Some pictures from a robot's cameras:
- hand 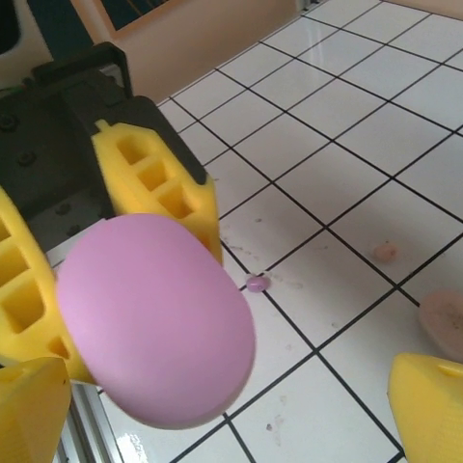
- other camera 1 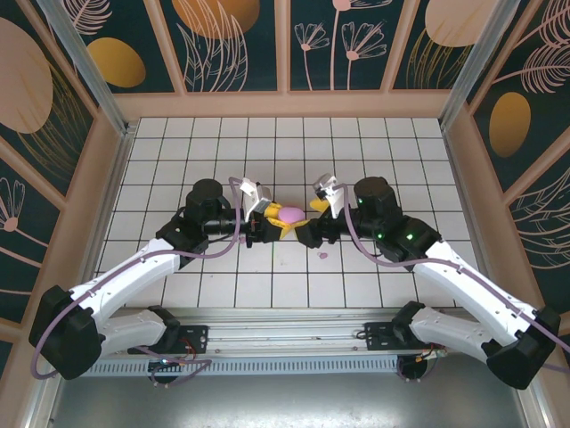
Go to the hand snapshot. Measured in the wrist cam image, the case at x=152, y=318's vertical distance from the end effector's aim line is 1.6 cm up.
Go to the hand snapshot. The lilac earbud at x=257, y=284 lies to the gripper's right.
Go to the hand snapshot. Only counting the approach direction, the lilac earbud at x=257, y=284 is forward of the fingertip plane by 26.3 cm.
